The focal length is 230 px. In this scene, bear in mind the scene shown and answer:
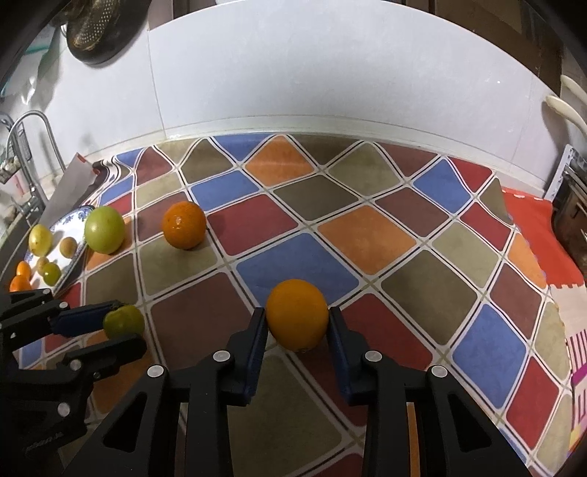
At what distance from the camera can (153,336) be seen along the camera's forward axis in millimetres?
129

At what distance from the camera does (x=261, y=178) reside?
0.859 ft

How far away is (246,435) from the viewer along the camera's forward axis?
0.299 ft

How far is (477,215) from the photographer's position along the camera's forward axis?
213 millimetres

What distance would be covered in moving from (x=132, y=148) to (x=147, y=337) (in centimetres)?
34.9

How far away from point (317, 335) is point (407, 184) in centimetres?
23.2

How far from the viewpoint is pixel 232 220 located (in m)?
0.21

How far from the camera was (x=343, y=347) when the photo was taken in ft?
0.28

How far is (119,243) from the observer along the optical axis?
178mm

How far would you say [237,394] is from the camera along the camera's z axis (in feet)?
0.21

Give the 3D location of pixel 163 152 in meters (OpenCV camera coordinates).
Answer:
(-0.209, -0.157, 0.285)

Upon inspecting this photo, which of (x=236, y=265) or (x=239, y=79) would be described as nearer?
(x=236, y=265)

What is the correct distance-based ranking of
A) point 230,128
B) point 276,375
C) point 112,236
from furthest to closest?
point 230,128 → point 112,236 → point 276,375

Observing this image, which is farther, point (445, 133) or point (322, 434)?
point (445, 133)

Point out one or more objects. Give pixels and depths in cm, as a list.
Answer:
- smooth round orange (297,318): 10.5 cm

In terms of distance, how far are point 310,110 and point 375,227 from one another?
0.600 ft

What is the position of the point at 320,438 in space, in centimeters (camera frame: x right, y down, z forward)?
(1.3, 9.9, 9.1)

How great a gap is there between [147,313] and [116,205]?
21.6 centimetres
